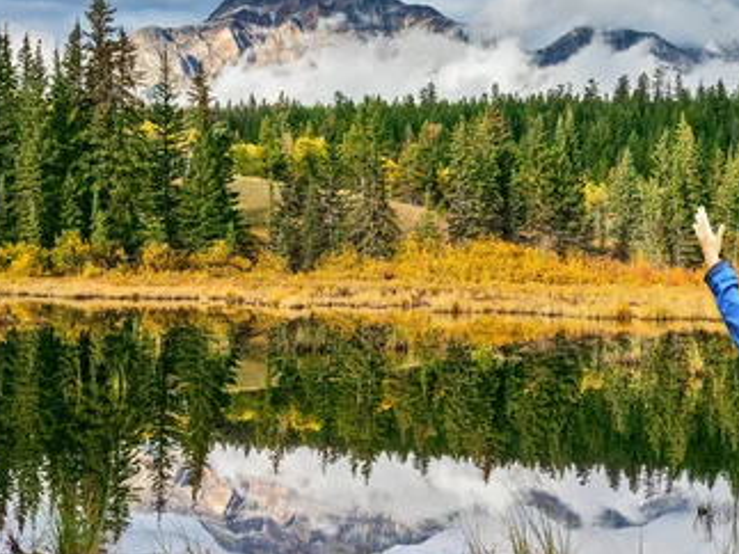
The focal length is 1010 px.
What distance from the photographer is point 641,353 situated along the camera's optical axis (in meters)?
27.1

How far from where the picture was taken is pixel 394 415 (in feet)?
57.3

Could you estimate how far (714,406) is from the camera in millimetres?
18321

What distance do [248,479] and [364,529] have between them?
2.91 m

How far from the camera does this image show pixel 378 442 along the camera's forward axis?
15.1 meters

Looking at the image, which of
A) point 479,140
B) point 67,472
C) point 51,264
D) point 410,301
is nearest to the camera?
point 67,472

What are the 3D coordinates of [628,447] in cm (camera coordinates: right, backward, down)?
(379, -1440, 250)

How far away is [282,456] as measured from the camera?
14.0 meters

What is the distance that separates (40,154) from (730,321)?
5851 cm

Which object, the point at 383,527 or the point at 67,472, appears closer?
the point at 383,527

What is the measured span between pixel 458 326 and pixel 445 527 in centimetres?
2599

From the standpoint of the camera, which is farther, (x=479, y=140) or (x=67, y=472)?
(x=479, y=140)

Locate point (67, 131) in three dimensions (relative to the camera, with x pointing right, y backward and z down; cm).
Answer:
(-1764, -6195, -850)

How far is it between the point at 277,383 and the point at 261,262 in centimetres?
4177

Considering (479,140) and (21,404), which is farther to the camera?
(479,140)

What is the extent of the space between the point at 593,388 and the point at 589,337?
12.3 metres

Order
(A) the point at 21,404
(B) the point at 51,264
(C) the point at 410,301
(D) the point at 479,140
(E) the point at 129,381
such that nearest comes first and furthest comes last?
(A) the point at 21,404, (E) the point at 129,381, (C) the point at 410,301, (B) the point at 51,264, (D) the point at 479,140

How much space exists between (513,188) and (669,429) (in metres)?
63.1

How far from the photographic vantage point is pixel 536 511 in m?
10.6

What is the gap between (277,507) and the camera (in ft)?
35.0

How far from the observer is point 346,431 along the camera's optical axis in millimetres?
16137

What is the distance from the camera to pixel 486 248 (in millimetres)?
66087

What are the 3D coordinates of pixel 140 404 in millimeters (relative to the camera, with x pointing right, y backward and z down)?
(-3935, -17858, 2211)
